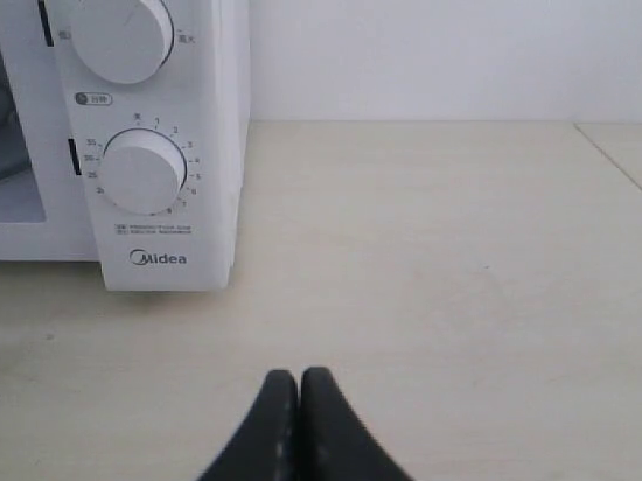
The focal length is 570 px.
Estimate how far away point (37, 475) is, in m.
0.292
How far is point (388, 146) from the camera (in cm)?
62.7
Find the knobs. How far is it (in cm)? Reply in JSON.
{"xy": [144, 172], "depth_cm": 31.6}
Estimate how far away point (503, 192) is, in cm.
55.0
